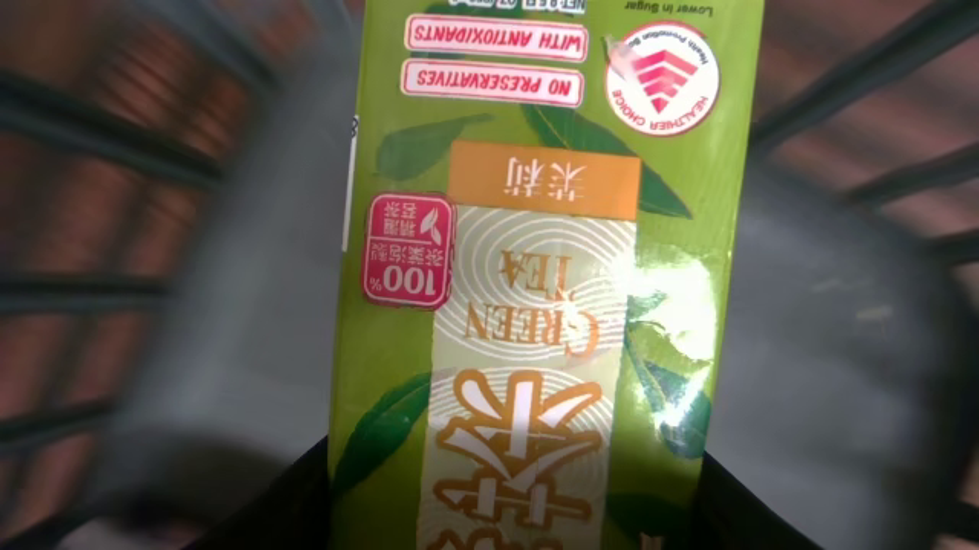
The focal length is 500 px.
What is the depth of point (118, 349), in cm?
14.1
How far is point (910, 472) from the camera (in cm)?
15.0
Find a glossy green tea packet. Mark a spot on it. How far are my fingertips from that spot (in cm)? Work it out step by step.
Where the fingertips would meet: pixel (486, 452), depth ≈ 9.5 cm
Glossy green tea packet: pixel (552, 121), depth ≈ 6.6 cm
Forward = object depth - fingertip depth = 6.6 - 9.5 = -2.9 cm
Right of the fingertips ≈ 0.9 cm
Down from the fingertips ≈ -5.4 cm
Total distance = √(forward² + right² + down²) = √((-2.9)² + 0.9² + (-5.4)²) = 6.2 cm
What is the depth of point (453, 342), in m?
0.07
